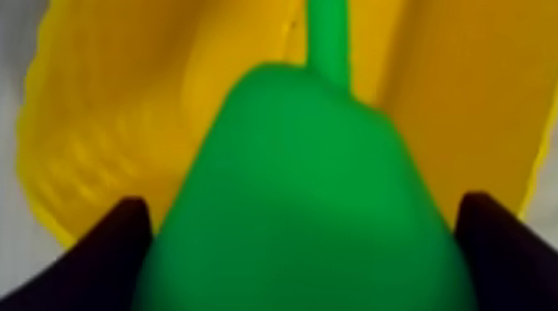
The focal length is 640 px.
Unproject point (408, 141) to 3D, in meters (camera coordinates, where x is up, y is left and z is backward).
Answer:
(0.007, -0.064, -0.314)

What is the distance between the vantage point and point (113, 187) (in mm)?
259

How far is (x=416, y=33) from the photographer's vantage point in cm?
32.0

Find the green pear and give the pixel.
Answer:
[312,232]

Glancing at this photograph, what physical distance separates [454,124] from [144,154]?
14.5cm

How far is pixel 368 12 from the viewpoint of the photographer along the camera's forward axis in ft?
1.051

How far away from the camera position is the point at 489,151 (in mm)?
258

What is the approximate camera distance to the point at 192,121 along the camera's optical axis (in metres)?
0.323

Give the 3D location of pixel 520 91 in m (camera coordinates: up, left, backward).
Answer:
(0.025, -0.098, -0.247)

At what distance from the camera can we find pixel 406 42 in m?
0.322

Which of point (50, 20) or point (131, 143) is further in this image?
point (131, 143)

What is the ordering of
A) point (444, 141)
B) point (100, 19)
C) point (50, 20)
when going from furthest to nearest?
point (444, 141), point (100, 19), point (50, 20)

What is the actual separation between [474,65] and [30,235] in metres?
0.245

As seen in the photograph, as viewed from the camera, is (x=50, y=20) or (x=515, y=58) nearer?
(x=50, y=20)

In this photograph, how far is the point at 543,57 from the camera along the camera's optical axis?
236 mm

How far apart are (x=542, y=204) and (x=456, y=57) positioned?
0.377ft

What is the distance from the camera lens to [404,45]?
323mm

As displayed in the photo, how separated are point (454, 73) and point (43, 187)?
0.188m
